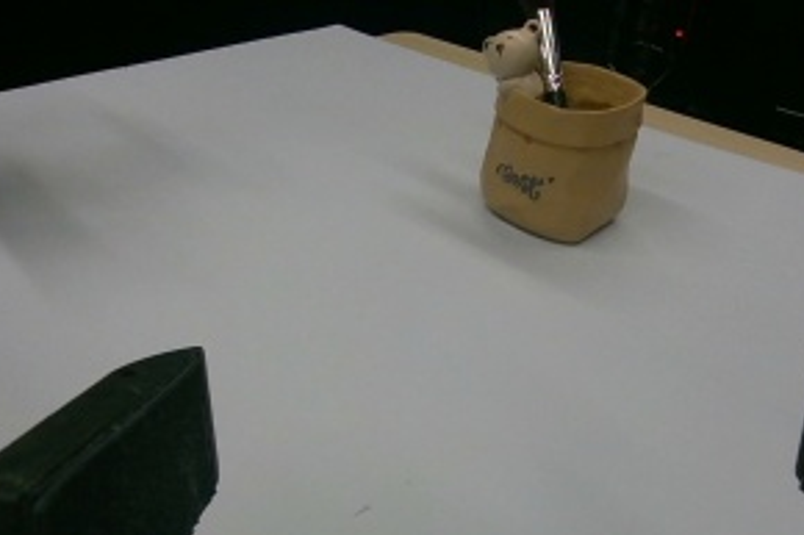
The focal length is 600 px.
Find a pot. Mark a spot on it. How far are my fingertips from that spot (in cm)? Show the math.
Where the fingertips would meet: at (500, 378), depth ≈ 11.2 cm
Pot: at (558, 145), depth ≈ 30.1 cm
Ahead = object depth - fingertip depth = 30.1 - 11.2 = 18.9 cm
Right of the fingertips ≈ 4.4 cm
Down from the fingertips ≈ -10.3 cm
Distance = sqrt(ahead^2 + right^2 + down^2) = sqrt(18.9^2 + 4.4^2 + (-10.3)^2) = 22.0 cm
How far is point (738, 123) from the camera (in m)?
1.952
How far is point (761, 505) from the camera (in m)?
0.208
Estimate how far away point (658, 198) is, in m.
0.382
